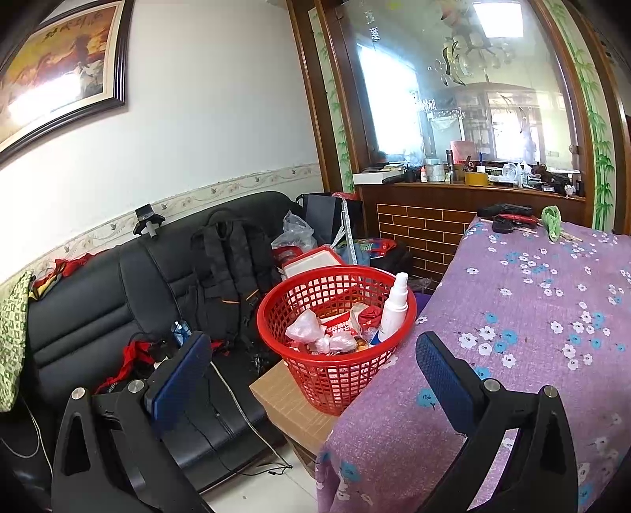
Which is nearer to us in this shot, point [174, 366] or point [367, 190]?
Point [174, 366].

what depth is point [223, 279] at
Roughly 81.8 cm.

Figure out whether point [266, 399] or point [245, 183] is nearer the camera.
Point [266, 399].

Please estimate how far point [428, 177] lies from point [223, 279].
Roughly 99.5 cm.

